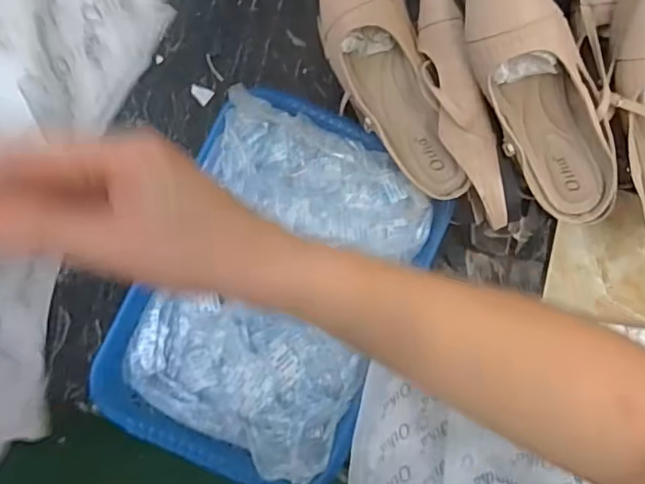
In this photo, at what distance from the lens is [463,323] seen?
0.867ft

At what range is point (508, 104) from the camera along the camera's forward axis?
0.463m

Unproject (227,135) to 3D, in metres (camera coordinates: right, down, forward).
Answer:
(-0.084, -0.101, 0.536)

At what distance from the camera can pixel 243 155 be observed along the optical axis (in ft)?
1.753

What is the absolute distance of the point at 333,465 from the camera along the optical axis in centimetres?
56.4

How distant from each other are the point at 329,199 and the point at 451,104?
0.167m

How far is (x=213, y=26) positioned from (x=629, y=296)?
540 mm

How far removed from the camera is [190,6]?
0.632 m

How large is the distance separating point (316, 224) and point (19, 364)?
31.5 centimetres

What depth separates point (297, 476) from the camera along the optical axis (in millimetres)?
552

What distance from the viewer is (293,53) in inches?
24.70

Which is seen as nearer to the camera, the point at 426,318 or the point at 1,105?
the point at 426,318

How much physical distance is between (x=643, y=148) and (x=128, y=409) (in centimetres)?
51.7

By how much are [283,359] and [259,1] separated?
384 millimetres

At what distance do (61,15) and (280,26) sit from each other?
298 millimetres

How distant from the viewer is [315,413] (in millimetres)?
563

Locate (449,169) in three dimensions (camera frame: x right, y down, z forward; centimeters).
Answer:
(11.8, -6.7, 50.7)

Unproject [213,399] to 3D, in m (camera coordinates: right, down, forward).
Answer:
(-0.092, 0.135, 0.565)

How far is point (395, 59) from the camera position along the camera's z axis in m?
0.516
